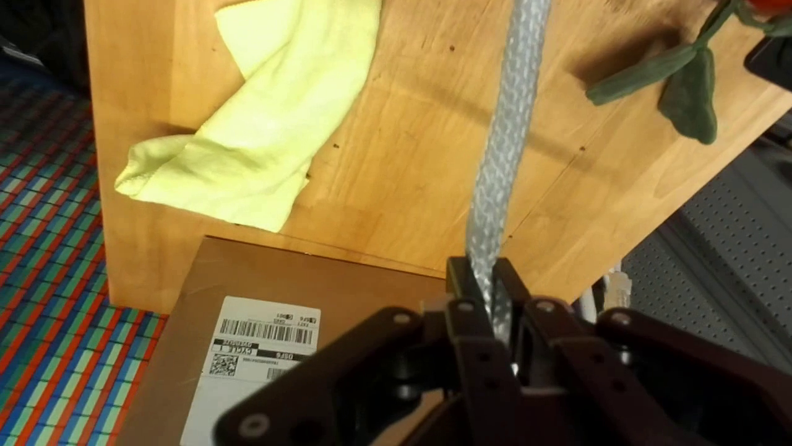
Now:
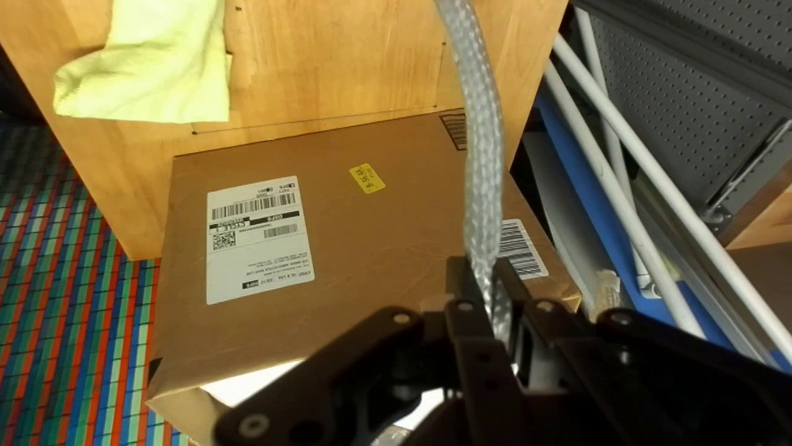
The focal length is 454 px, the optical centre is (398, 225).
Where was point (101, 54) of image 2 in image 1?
[186, 143]
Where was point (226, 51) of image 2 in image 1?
[306, 175]
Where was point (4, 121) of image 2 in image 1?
[45, 78]
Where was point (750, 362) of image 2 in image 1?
on the gripper
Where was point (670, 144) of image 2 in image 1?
hidden
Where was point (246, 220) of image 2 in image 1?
[254, 348]
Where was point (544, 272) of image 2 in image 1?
out of view
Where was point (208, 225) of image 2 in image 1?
[213, 338]
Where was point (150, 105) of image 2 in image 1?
[210, 204]
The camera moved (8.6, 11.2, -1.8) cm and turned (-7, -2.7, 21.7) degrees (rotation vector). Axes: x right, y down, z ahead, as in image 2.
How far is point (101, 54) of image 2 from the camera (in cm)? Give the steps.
Same point in image 1: (186, 143)
Lens distortion: small
Corrected for the turn = (186, 143) rotated by (7, 2.7, -21.7) degrees = (182, 169)
Disparity in y = 169 - 54 = 115 px
Pixels from centre = 169 - 225 = -56 px
Depth = (focal length · move down - pixels from centre · move ahead) / disparity = (454 · 11.2 - (-56) · (-1.8)) / 115 = (5084.8 - 100.8) / 115 = 4984 / 115 = 43.3 cm
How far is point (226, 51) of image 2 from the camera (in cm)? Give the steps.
Same point in image 1: (306, 175)
Lens distortion: small
Corrected for the turn = (306, 175) rotated by (7, 2.7, -21.7) degrees = (304, 154)
Disparity in y = 154 - 51 = 103 px
Pixels from centre = 154 - 225 = -71 px
Depth = (focal length · move down - pixels from centre · move ahead) / disparity = (454 · 11.2 - (-71) · (-1.8)) / 103 = (5084.8 - 127.8) / 103 = 4957 / 103 = 48.1 cm
